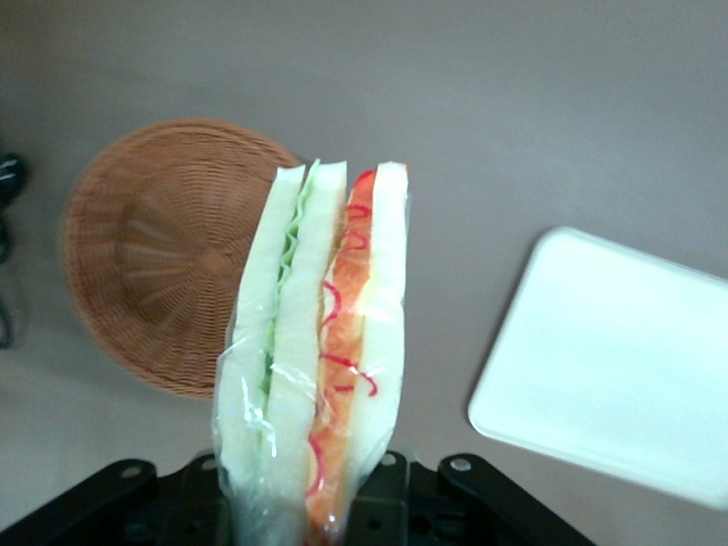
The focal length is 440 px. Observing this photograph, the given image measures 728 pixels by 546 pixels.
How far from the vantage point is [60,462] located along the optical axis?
0.57 m

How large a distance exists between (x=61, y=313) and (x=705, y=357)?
2.525 feet

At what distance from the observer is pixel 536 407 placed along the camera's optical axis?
539 mm

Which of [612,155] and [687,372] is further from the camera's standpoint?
[687,372]

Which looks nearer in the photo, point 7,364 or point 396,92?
point 396,92

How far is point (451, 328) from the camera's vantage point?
20.54 inches

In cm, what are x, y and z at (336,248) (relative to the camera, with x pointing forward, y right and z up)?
(12.8, -0.9, 0.9)

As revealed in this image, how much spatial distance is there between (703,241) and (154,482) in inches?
23.07

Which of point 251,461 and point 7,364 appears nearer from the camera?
point 251,461

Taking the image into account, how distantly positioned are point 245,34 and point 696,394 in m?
0.66

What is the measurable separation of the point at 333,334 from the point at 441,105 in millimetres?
420

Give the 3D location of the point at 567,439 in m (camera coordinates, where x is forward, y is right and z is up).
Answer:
(0.547, 0.249, -0.200)

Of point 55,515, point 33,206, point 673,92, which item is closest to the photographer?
point 55,515

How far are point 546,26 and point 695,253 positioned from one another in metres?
0.30

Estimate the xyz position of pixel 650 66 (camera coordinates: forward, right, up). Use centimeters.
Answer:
(45.7, 29.5, 22.2)

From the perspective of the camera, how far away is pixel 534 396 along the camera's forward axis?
0.54 metres

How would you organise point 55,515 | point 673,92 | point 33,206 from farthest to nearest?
point 33,206 → point 673,92 → point 55,515

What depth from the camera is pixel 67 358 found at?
0.54 m

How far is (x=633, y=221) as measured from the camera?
491mm

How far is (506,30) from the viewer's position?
0.45 metres

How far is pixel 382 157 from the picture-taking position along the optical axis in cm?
48.2

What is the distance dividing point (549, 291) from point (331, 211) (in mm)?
432

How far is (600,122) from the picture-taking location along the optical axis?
0.47m
